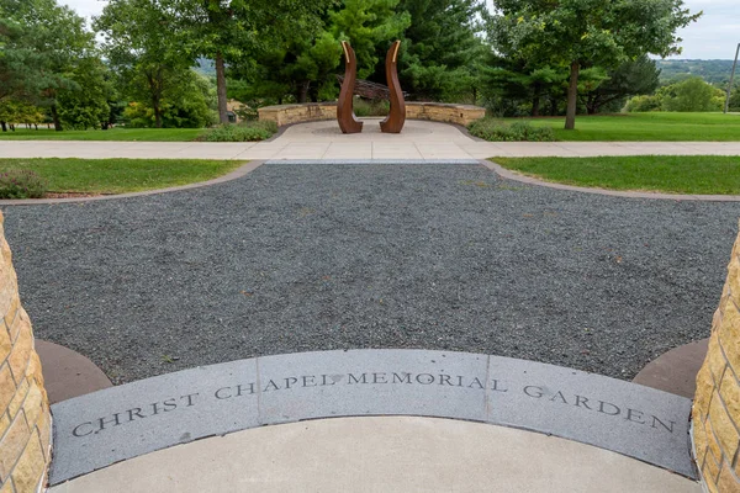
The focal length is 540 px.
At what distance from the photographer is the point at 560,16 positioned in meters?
13.7

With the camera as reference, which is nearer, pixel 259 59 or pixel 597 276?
pixel 597 276

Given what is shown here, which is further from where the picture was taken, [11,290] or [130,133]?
[130,133]

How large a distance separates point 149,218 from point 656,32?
1301 cm

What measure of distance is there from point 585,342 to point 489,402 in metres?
1.14

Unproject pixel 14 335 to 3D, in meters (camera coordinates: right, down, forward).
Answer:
(-1.56, 0.39, 2.36)

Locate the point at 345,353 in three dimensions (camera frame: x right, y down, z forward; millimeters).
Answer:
(-162, 717, 3613)

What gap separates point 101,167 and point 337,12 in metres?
14.4

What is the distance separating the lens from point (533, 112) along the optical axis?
28.7 metres

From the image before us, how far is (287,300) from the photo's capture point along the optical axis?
4.48 metres

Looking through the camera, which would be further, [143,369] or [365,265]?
[365,265]

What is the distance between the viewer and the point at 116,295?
179 inches

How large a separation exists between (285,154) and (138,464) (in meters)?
10.1

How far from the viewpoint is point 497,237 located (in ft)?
19.9

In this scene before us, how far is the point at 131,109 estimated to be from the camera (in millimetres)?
36938

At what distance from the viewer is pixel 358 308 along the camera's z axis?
170 inches

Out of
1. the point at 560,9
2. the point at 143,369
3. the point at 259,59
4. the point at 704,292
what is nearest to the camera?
the point at 143,369

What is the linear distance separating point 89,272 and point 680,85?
215 feet

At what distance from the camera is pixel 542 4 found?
15.4 metres

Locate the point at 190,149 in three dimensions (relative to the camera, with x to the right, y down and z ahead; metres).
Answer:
(-4.39, -2.37, 13.14)

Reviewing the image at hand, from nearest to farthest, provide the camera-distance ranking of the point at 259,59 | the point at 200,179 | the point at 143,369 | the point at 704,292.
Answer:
the point at 143,369 → the point at 704,292 → the point at 200,179 → the point at 259,59

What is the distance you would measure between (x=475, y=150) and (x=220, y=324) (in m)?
9.84

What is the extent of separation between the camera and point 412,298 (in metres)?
4.52
